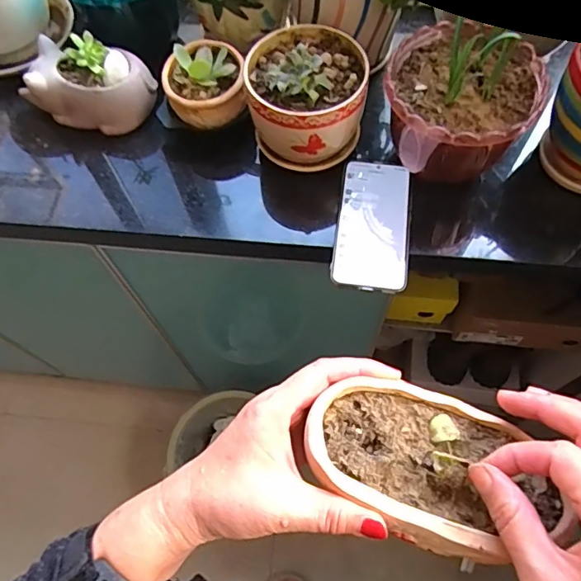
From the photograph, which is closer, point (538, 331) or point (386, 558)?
point (538, 331)

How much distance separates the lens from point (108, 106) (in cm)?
57.7

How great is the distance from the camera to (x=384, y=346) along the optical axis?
111.3 cm

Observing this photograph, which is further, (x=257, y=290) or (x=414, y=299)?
(x=257, y=290)

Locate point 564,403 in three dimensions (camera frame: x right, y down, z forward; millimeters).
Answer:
(138, 57, 257)

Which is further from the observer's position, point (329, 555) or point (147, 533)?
point (329, 555)

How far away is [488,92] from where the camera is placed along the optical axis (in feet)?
1.546

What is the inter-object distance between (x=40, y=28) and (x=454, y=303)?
70.2 cm

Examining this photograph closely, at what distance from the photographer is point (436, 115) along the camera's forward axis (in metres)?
0.470

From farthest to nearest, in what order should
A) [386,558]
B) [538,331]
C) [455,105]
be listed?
[386,558]
[538,331]
[455,105]

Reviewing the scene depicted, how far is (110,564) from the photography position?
0.286m

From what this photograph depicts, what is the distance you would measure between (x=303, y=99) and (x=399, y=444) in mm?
358

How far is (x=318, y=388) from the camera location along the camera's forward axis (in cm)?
29.5

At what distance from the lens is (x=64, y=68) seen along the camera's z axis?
58.2 centimetres

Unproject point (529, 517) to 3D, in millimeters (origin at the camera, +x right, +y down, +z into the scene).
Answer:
(112, 106, 239)

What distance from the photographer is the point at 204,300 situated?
126.7 centimetres

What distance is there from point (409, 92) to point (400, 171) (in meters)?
0.098

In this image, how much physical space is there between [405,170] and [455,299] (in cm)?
33.2

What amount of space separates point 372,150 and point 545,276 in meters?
0.310

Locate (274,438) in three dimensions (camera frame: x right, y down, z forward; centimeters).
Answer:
(-0.9, 8.3, 28.5)

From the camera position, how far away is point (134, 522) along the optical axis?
291mm

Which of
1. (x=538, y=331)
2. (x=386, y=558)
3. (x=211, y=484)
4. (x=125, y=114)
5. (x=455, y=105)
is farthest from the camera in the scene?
(x=386, y=558)

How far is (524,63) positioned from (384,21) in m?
0.162
